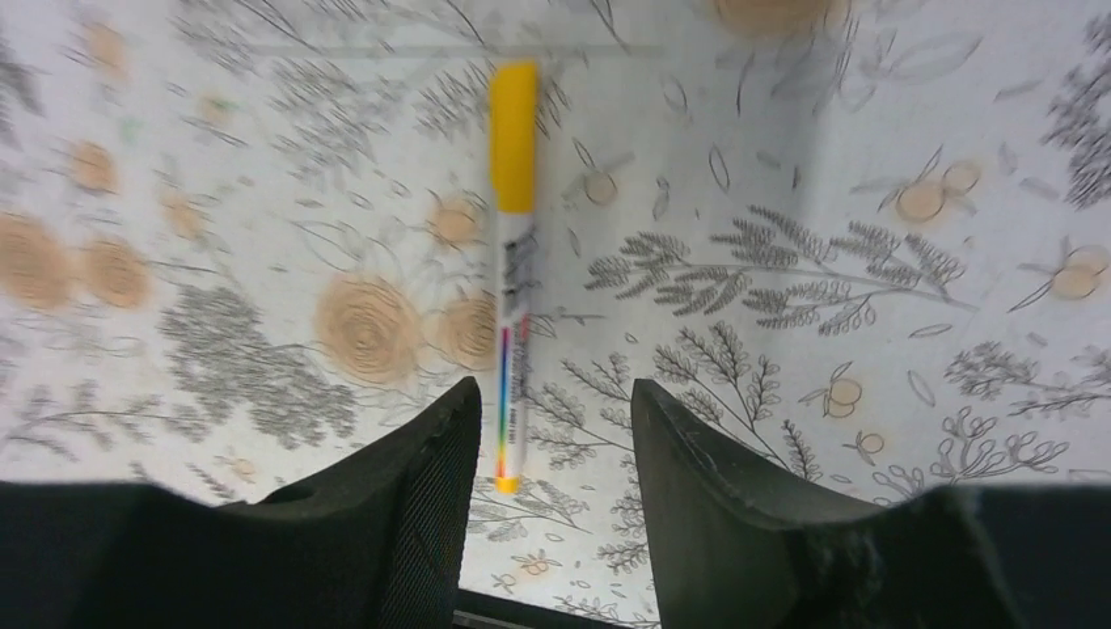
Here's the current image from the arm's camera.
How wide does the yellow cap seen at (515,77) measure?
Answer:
~0.5 inches
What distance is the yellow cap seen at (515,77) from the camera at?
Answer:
~6.3 inches
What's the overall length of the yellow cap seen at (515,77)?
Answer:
~1.7 inches
